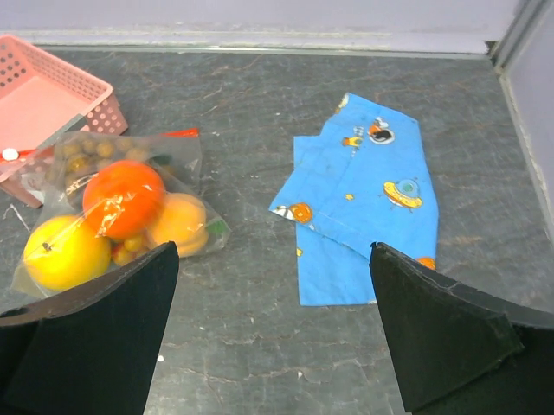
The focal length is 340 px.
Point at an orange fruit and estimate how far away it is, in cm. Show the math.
Position in the image: (124, 196)
Opposite edges: (91, 225), (155, 172)
Span in pixels = √((155 - 91)² + (225 - 172)²) = 83 px
Actual span ≈ 8.4 cm
Distance from the camera = focal length · actual span / span in pixels = 340 · 8.4 / 83 = 34.4 cm
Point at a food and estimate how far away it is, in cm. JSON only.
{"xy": [66, 255], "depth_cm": 33.2}
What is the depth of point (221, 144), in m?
0.536
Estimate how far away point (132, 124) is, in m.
0.570
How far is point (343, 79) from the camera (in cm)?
59.8
